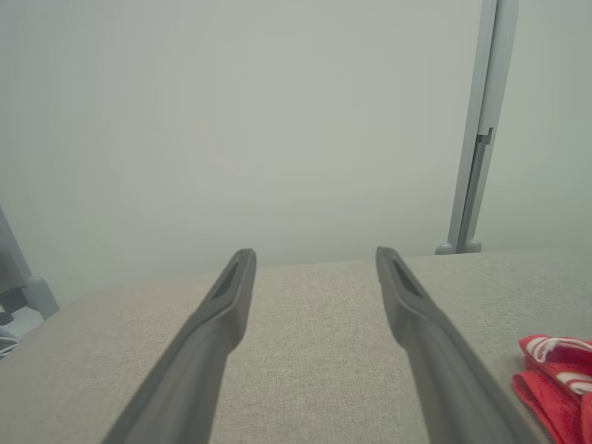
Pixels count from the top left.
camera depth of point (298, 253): 69cm
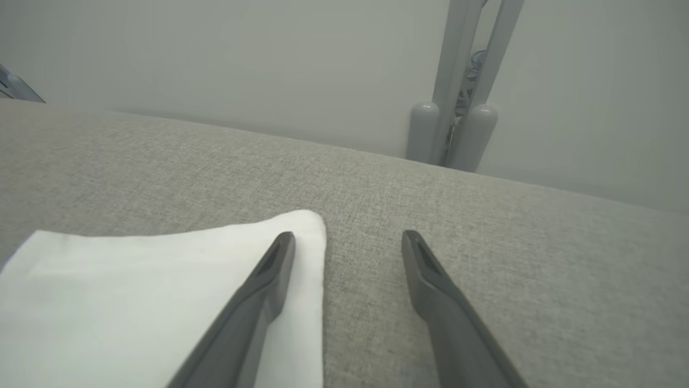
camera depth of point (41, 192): 16cm
